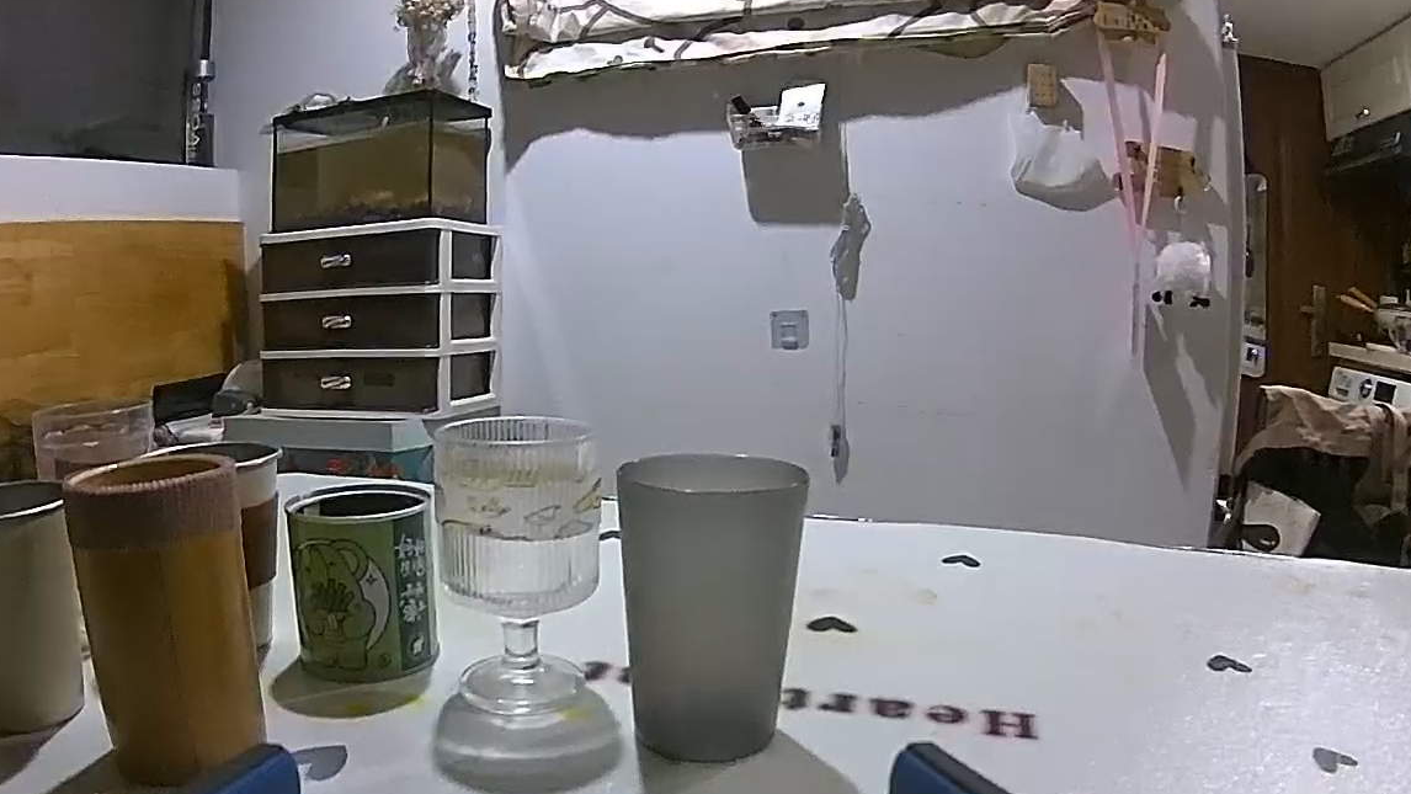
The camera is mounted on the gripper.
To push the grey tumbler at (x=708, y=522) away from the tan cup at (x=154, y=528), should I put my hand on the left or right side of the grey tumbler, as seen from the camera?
left
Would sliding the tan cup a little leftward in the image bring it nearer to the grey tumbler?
no
